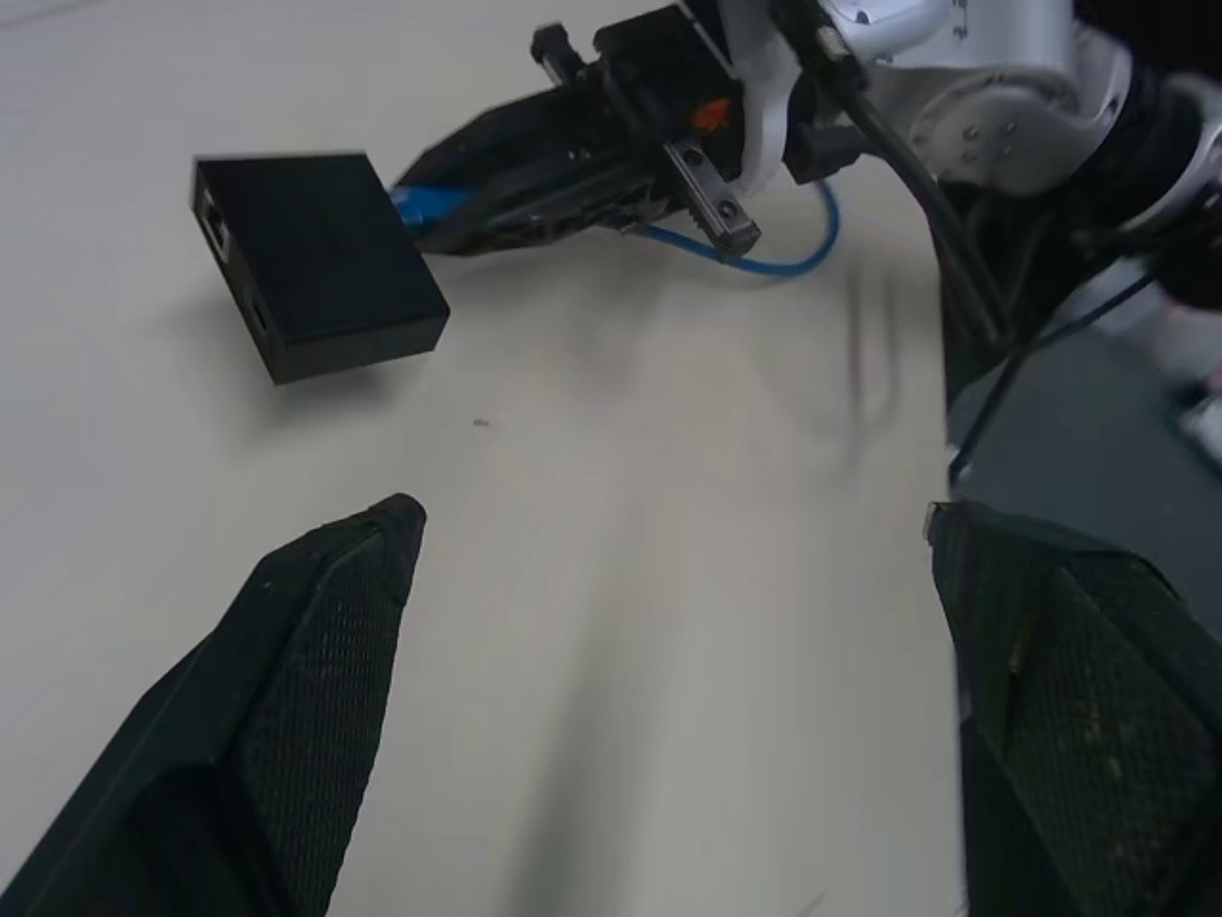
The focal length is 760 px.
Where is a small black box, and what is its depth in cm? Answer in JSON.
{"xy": [333, 287], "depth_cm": 19.5}
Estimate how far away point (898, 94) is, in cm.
25.0
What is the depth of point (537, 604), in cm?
20.2
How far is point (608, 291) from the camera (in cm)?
29.2
